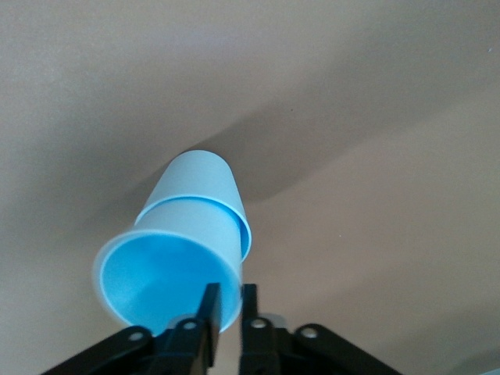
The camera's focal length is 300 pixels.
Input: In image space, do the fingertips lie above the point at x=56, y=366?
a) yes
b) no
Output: a
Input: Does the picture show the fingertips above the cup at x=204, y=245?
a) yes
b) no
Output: b
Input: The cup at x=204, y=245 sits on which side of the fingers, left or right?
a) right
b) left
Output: b
